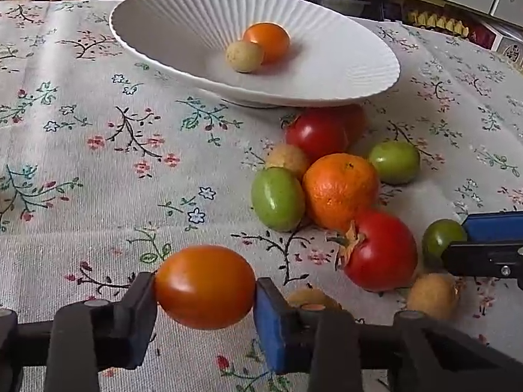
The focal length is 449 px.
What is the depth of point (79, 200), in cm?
21.9
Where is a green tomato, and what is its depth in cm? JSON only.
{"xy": [443, 240], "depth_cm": 20.5}
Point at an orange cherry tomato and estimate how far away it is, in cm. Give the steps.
Location: (204, 286)
Opposite edges: (205, 245), (205, 329)
Span in pixels = 329 - 245 = 84 px
True span ≈ 2.8 cm
Depth = focal length * true span / span in pixels = 449 * 2.8 / 84 = 15.0 cm
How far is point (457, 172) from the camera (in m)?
0.289
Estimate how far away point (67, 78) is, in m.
0.290
